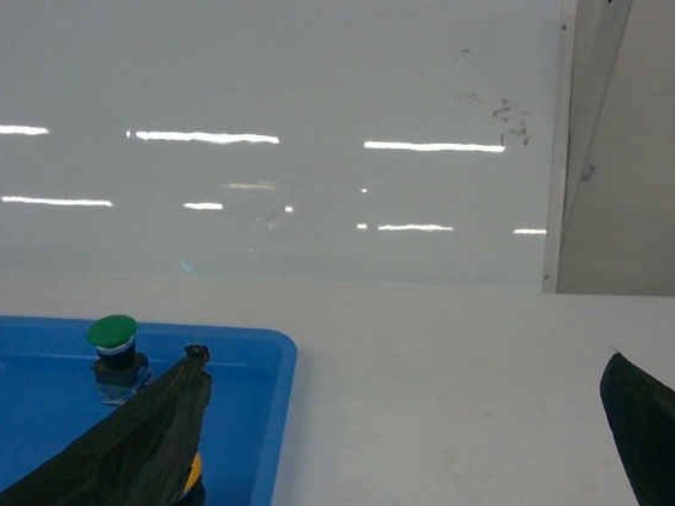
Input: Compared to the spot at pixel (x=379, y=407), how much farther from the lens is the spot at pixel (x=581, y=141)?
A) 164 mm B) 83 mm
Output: A)
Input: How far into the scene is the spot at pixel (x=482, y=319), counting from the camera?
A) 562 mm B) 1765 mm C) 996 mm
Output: A)
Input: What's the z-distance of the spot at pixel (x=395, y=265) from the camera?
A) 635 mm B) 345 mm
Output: A)
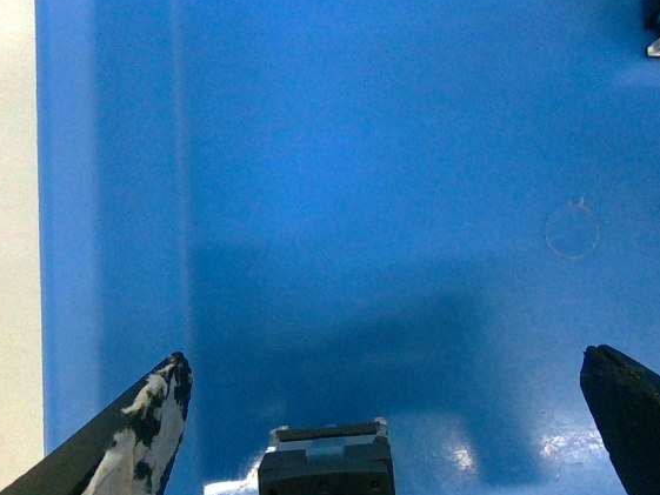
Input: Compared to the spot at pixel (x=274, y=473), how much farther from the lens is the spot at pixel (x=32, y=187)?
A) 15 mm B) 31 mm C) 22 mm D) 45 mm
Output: D)
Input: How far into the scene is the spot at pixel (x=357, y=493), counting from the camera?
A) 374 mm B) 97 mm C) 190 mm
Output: B)
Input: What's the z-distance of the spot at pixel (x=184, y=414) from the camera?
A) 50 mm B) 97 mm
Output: B)
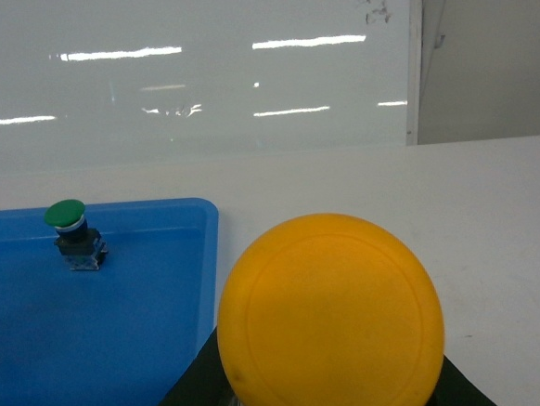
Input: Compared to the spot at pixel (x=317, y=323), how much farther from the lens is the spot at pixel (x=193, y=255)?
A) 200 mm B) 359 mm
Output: B)
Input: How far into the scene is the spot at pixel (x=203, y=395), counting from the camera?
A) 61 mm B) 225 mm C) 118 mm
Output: A)
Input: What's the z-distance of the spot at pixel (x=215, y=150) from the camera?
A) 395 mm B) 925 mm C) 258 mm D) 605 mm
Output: D)
